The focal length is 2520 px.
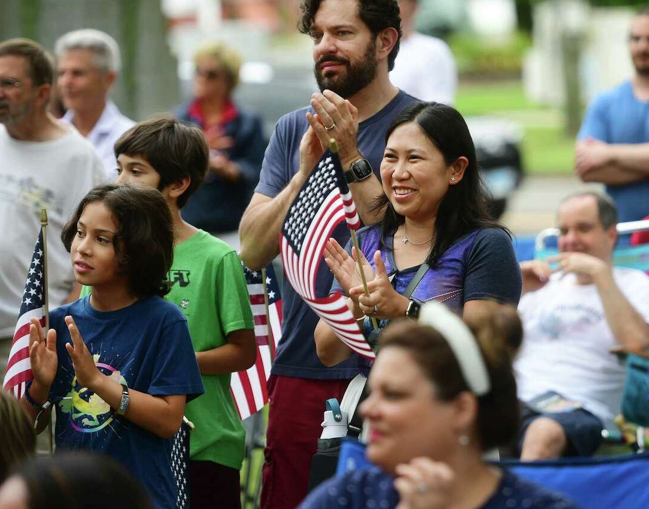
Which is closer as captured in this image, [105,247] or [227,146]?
[105,247]

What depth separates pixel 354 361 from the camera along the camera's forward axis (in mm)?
9509

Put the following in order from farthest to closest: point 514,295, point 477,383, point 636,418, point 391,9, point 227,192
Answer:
1. point 227,192
2. point 636,418
3. point 391,9
4. point 514,295
5. point 477,383

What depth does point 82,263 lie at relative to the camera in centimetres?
827

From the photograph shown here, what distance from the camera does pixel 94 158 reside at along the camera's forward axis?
457 inches

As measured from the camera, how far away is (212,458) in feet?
30.2

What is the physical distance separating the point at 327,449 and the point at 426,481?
3040 mm

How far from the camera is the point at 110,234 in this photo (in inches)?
330

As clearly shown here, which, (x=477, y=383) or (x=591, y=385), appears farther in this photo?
(x=591, y=385)

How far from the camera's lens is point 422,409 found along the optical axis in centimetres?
586

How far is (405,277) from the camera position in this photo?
8.26 m

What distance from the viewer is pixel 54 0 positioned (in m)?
23.0

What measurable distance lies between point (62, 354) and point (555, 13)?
55.2 metres

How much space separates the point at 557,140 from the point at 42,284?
4998 centimetres

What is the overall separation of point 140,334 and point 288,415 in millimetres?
1416

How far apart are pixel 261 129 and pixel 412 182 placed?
27.7 ft

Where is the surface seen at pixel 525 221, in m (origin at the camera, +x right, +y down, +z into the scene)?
(2.73, -0.44, 34.16)

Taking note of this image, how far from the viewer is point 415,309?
7875mm

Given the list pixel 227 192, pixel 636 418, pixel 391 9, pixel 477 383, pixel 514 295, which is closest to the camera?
pixel 477 383

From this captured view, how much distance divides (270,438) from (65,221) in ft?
7.32

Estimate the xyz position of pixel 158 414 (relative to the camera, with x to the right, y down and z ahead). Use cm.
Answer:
(-54, 51, 810)

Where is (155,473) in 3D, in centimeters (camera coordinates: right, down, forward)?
(-56, 72, 828)

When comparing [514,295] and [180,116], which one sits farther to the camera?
[180,116]
